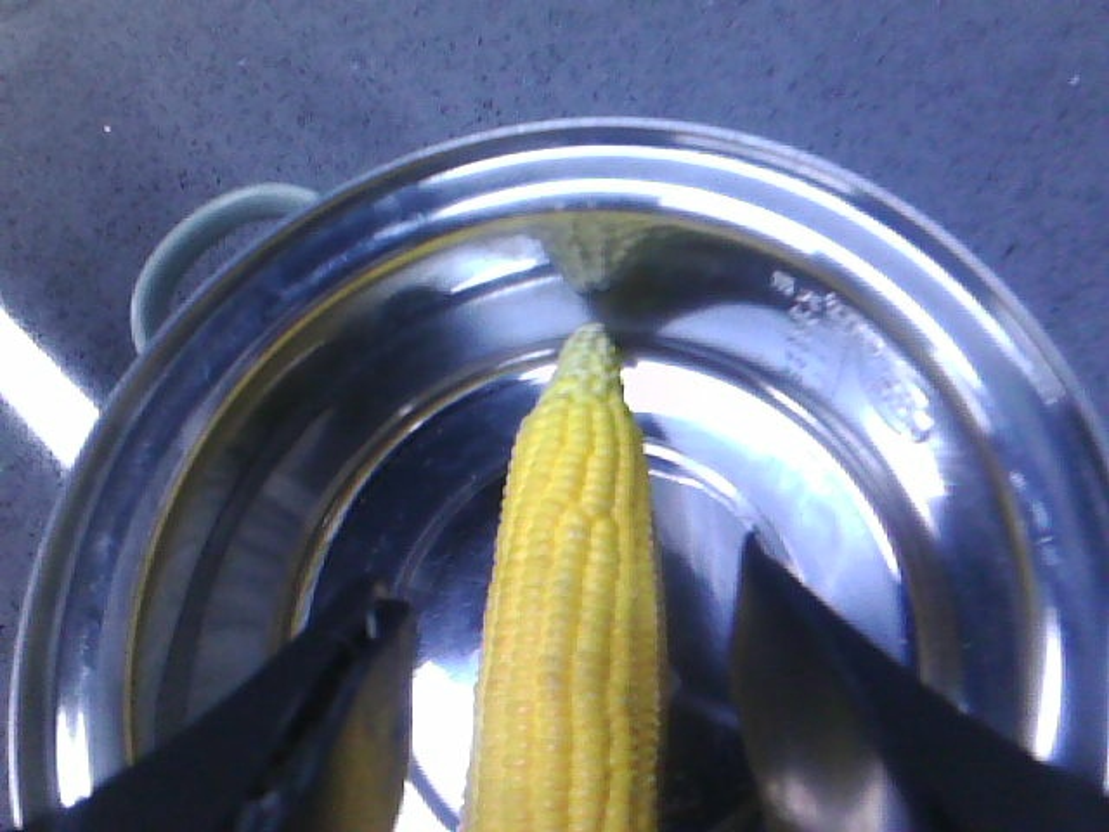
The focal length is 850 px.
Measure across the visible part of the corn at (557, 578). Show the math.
Real size ≈ 4.4 cm
Endpoints: (492, 576), (657, 583)
Apparent size = √((657 - 492)² + (583 - 576)²) = 165 px
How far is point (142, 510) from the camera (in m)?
0.213
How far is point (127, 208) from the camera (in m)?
0.436
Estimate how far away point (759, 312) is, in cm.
23.3
